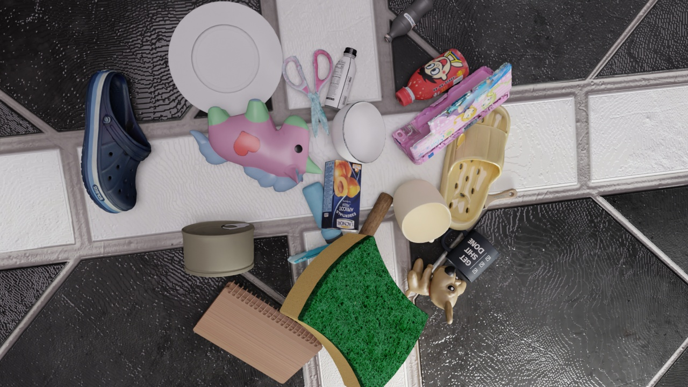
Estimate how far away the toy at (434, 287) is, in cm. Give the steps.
Edge pixels: (408, 271), (462, 293)
Actual size ≈ 11.5 cm
Apparent size = √((462 - 408)² + (293 - 271)²) = 58 px
Focal length ≈ 490 px
Distance = focal length × actual size / apparent size = 490 × 11.5 / 58 = 97.2 cm
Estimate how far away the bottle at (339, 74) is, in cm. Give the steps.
Edge pixels: (351, 47), (334, 109)
Actual size ≈ 11.9 cm
Apparent size = √((351 - 334)² + (109 - 47)²) = 64 px
Distance = focal length × actual size / apparent size = 490 × 11.9 / 64 = 91.1 cm
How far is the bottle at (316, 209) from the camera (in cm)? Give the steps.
Edge pixels: (310, 184), (334, 240)
Actual size ≈ 11.9 cm
Apparent size = √((334 - 310)² + (240 - 184)²) = 61 px
Distance = focal length × actual size / apparent size = 490 × 11.9 / 61 = 95.6 cm
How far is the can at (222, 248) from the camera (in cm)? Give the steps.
Edge pixels: (182, 248), (254, 248)
Actual size ≈ 12.9 cm
Apparent size = 254 - 182 = 72 px
Distance = focal length × actual size / apparent size = 490 × 12.9 / 72 = 87.8 cm
